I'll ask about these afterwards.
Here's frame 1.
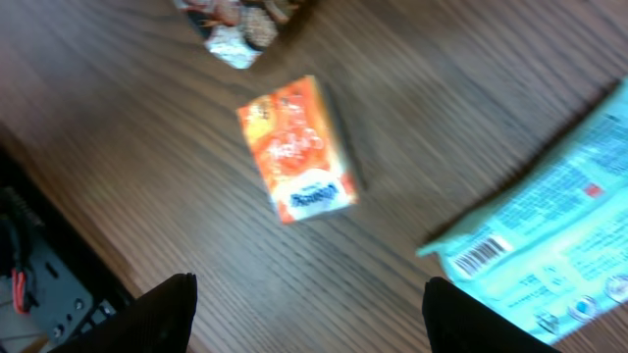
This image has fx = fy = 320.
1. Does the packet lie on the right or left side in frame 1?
right
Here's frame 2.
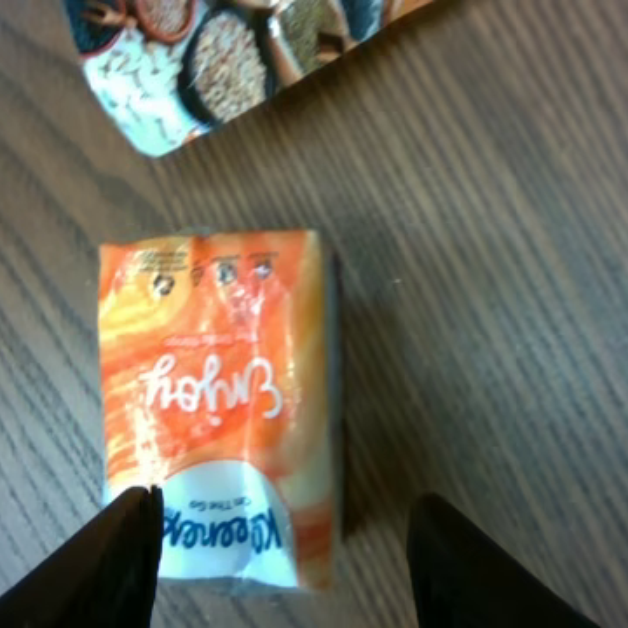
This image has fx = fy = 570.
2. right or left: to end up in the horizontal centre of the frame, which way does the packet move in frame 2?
right
